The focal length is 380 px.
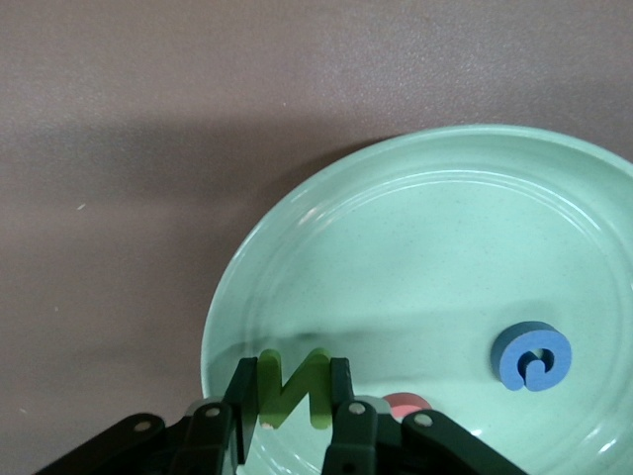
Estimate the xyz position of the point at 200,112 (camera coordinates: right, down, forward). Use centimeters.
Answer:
(-4.6, -4.9, 14.7)

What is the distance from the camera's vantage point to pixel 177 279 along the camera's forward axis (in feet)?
0.549

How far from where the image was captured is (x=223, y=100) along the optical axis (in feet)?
0.477

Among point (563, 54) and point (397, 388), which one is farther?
point (397, 388)

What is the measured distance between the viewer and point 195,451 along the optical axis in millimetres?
92

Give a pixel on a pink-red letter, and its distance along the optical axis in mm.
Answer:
(404, 404), 173 mm

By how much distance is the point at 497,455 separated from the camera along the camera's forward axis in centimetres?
9.4

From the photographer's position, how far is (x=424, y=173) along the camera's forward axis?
144 millimetres

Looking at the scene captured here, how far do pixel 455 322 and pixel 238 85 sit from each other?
0.429 feet

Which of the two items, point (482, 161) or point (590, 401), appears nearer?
point (482, 161)

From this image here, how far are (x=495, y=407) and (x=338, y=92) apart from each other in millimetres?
156

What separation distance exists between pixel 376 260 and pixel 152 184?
96mm

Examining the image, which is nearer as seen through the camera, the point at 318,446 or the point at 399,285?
the point at 399,285

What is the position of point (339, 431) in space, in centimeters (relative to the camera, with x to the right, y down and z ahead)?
(0.6, 5.3, 10.5)

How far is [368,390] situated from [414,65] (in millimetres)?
138

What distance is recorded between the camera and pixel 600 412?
0.171 meters

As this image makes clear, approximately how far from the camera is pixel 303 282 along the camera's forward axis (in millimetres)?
160

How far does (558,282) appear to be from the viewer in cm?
15.8
